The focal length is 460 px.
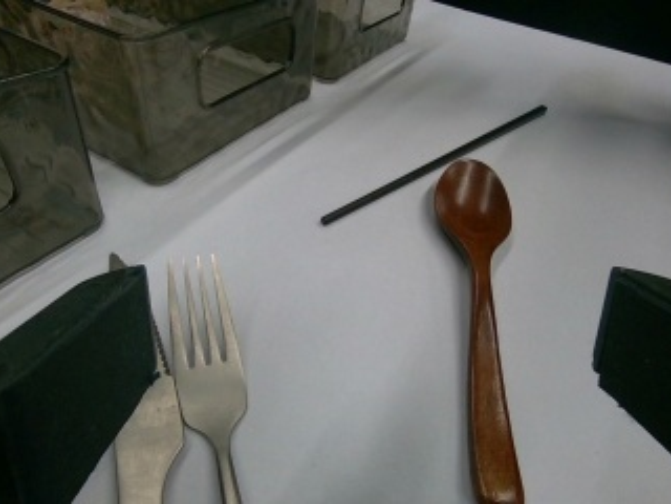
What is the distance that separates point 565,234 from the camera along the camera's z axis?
25.6 cm

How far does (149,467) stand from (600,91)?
0.452 meters

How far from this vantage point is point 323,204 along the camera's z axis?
0.247m

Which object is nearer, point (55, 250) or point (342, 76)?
point (55, 250)

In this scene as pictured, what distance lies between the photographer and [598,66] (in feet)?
1.489

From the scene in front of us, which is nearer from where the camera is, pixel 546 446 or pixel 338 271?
pixel 546 446

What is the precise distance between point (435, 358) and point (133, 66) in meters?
0.179

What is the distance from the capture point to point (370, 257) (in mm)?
224

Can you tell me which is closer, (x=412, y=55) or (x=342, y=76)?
(x=342, y=76)

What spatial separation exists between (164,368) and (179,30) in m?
0.146

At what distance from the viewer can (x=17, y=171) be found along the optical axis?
16.7cm

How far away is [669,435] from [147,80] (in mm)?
217

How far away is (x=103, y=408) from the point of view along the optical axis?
0.224 ft

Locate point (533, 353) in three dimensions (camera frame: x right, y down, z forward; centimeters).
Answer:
(8.5, 4.3, 19.4)

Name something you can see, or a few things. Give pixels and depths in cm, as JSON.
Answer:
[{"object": "steel knife", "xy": [141, 442], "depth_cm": 14.5}]

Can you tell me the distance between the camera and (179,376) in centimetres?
16.5

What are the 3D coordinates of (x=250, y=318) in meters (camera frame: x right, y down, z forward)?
(-0.035, 0.027, 0.188)

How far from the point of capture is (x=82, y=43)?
0.202 m
